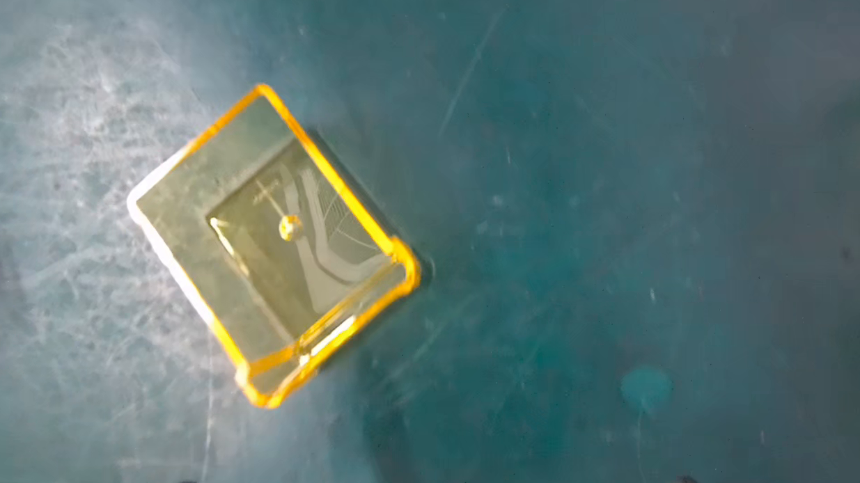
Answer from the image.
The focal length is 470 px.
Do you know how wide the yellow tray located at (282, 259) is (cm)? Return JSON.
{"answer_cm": 7.5}
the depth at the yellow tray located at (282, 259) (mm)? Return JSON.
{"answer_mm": 144}
